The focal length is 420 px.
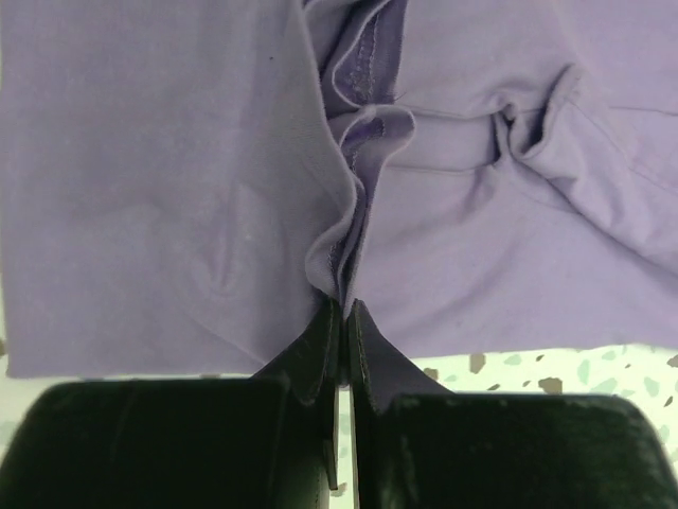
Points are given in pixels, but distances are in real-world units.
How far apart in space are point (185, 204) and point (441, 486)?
0.575 ft

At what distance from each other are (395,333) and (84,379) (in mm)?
159

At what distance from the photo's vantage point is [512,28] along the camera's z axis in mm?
220

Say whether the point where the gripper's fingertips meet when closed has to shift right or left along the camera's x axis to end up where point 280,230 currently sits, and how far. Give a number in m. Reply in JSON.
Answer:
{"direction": "left", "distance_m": 0.027}

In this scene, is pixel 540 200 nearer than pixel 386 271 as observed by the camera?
No

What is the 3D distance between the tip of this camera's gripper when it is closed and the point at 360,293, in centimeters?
8.5

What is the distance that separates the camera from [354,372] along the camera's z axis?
0.285 feet

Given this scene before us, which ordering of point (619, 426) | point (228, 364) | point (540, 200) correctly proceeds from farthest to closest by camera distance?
point (540, 200)
point (228, 364)
point (619, 426)

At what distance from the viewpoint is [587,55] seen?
248 millimetres

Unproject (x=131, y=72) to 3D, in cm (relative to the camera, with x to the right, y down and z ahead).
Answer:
(-8.8, -7.7, 16.9)

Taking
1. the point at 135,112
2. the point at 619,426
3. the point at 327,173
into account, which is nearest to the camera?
the point at 619,426

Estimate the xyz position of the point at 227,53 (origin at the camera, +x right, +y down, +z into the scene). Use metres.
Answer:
(-0.050, -0.086, 0.171)

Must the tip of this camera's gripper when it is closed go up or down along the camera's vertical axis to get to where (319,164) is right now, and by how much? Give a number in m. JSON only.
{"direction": "up", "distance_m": 0.053}

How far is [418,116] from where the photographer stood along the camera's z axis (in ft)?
0.737

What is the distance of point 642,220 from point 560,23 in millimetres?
128

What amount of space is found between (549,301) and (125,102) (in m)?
0.266

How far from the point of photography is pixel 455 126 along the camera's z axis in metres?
0.232

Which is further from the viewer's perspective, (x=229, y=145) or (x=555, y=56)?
(x=555, y=56)

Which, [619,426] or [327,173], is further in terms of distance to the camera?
[327,173]

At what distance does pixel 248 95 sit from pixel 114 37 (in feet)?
0.186

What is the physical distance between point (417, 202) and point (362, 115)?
82mm

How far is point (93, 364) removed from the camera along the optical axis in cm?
18.6

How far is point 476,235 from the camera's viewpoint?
25.0 cm

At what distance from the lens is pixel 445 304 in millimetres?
252

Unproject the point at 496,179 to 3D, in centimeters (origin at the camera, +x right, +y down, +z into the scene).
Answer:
(8.8, -4.8, 24.6)

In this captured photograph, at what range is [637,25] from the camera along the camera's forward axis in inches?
10.06

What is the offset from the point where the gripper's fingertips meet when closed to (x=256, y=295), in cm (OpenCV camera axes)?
(-3.8, -0.3, 3.3)
